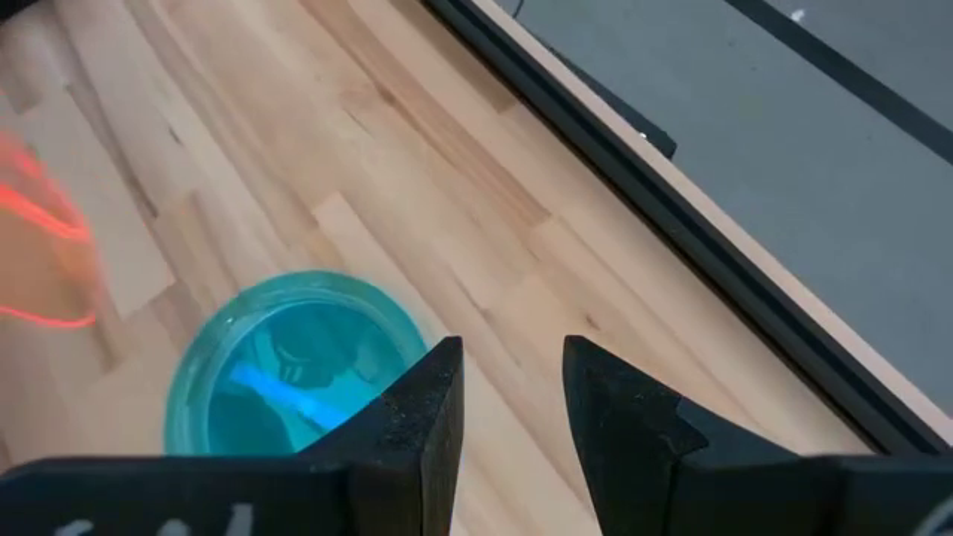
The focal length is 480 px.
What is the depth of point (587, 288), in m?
0.283
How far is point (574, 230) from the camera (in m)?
0.294
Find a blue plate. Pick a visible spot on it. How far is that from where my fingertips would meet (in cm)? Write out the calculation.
Where the fingertips would meet: at (520, 352), depth: about 10.9 cm
Blue plate: at (313, 341), depth: about 29.0 cm
Ahead = object depth - fingertip depth = 29.0 - 10.9 = 18.1 cm
Right of the fingertips: about -10.7 cm
Down from the fingertips: about 2.5 cm
Total distance = sqrt(ahead^2 + right^2 + down^2) = sqrt(18.1^2 + (-10.7)^2 + 2.5^2) = 21.2 cm
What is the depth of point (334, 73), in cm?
34.9
